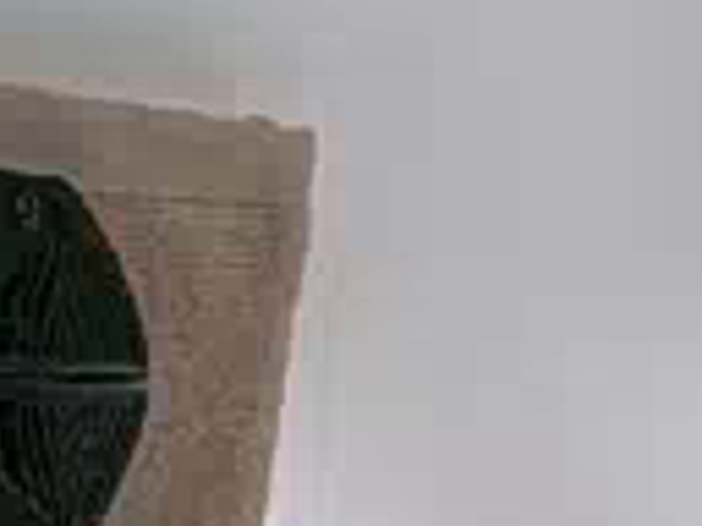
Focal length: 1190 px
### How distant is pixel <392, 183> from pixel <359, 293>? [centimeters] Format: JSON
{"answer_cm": 2.9}

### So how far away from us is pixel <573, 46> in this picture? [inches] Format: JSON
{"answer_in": 13.2}

